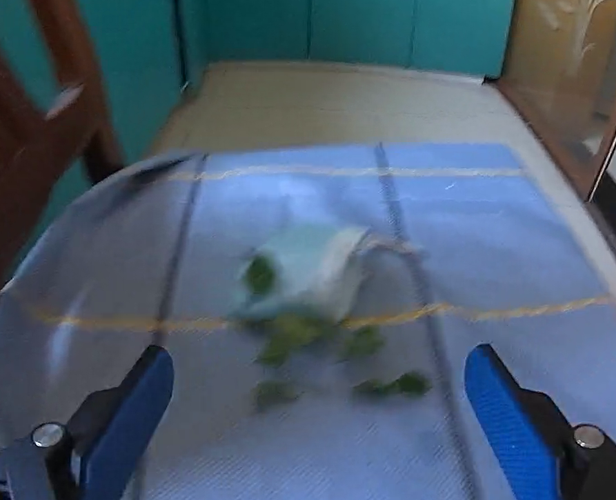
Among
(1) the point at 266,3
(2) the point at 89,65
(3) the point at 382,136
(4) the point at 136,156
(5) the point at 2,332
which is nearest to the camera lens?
(5) the point at 2,332

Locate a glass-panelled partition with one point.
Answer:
(588, 1)

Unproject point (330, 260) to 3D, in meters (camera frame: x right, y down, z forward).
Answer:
(0.011, 0.005, 0.214)

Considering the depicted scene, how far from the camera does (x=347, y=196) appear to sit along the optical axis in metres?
0.329

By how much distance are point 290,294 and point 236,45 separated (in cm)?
161.2

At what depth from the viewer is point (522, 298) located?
25.1 centimetres

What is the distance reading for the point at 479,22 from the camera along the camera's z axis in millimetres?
1439

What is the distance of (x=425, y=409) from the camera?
7.97 inches

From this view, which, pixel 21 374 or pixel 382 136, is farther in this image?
pixel 382 136

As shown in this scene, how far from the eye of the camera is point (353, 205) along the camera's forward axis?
32.1 cm

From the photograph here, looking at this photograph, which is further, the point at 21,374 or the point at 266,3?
the point at 266,3

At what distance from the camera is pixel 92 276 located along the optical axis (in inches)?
10.71

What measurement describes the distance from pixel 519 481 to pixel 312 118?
53.56 inches

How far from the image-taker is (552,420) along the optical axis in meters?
0.073

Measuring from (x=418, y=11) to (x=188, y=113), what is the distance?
0.965 m

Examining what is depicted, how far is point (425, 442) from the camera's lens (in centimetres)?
18.9

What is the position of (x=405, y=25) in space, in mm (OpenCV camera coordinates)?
(382, -887, 1478)

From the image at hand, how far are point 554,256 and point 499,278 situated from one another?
0.185 ft

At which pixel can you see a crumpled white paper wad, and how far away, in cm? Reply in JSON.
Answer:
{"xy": [317, 263], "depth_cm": 21.3}
